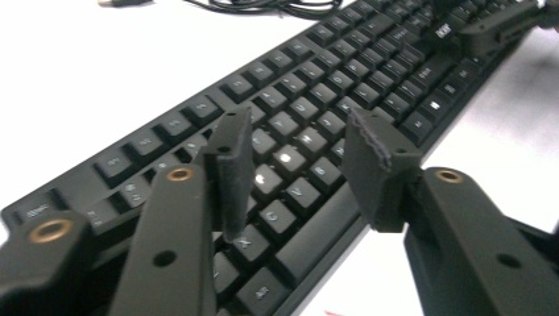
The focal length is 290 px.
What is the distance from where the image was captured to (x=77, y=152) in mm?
170

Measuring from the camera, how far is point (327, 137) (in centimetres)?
17.3

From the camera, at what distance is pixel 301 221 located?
0.483ft

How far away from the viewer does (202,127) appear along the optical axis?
16.8 centimetres

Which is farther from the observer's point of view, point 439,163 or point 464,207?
point 439,163

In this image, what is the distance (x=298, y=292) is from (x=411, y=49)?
7.80 inches

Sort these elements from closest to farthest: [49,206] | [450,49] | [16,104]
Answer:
1. [49,206]
2. [16,104]
3. [450,49]

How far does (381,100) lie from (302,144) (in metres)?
0.072

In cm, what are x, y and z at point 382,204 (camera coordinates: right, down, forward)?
(3.1, 1.4, 8.6)

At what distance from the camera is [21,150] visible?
0.167 m

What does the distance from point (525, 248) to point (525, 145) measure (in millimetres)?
204

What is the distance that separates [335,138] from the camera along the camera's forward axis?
0.568 ft

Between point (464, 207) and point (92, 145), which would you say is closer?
point (464, 207)

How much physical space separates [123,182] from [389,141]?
130 millimetres

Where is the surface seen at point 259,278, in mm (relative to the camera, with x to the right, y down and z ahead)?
(-9, 54, 128)

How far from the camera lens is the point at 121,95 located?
0.641 ft

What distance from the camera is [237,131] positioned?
0.312ft

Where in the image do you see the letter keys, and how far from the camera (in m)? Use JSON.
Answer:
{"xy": [290, 154], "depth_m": 0.161}
